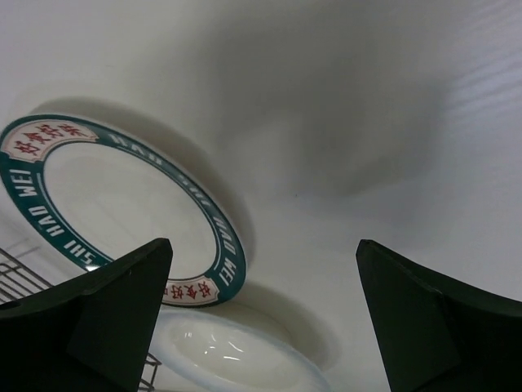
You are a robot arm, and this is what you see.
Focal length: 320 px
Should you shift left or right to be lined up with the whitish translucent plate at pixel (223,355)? Left
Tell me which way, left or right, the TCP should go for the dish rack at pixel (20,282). Left
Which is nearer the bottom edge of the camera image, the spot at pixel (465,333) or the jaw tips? The spot at pixel (465,333)
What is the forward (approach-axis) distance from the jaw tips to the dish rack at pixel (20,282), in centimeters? 9cm
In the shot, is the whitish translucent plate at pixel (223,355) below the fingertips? Yes
